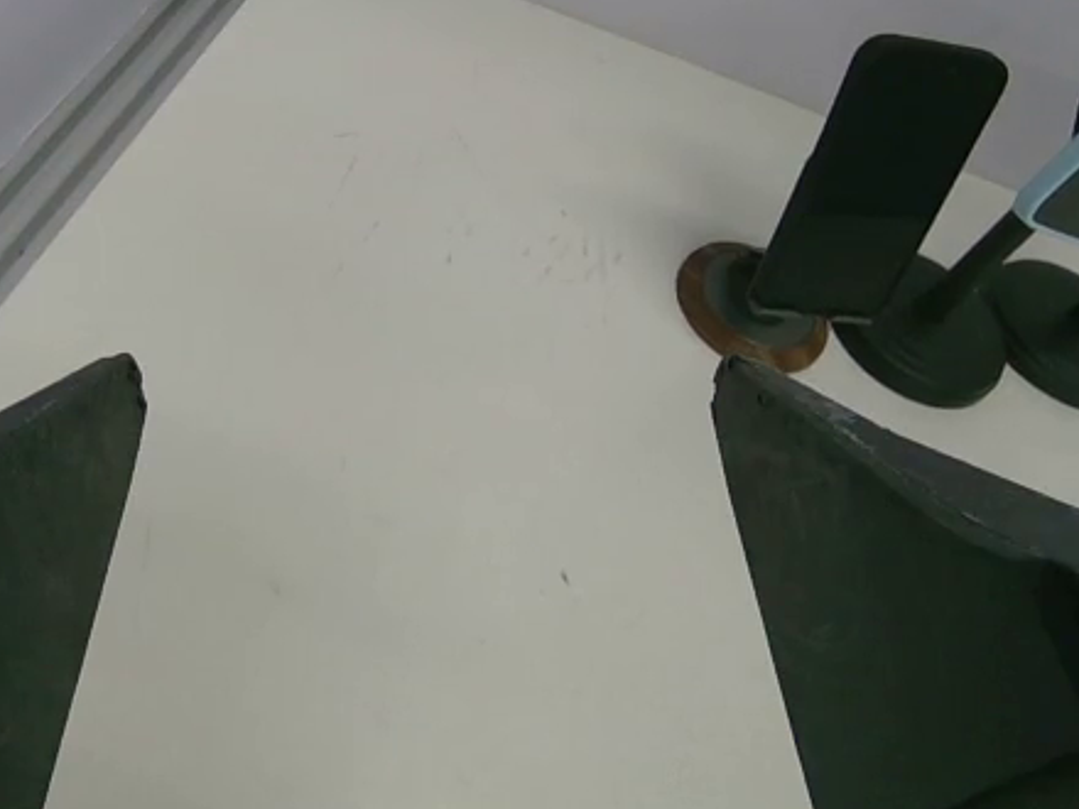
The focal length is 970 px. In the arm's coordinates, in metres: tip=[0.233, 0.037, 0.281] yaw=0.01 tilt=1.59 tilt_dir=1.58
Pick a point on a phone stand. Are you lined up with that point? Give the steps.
Phone stand: at (717, 275)
Going straight down, the gripper lands at: (274, 788)
Gap right in the picture ≈ 0.228 m
Gap up in the picture ≈ 0.279 m
Picture right, in the arm's axes = (cos(yaw), sin(yaw)) = (cos(0.01), sin(0.01)) = (1.000, 0.010)
Picture up, in the arm's axes = (-sin(yaw), cos(yaw)) = (-0.010, 1.000)
Move = gap right × picture right + gap up × picture up = 0.228 × (1.000, 0.010) + 0.279 × (-0.010, 1.000) = (0.225, 0.281) m
New position = tip + move = (0.233, 0.037) + (0.225, 0.281) = (0.458, 0.318) m
Length of the move = √(0.225² + 0.281²) = 0.360 m
Lined up (within 0.02 m)? 0.360 ≥ 0.02, so no
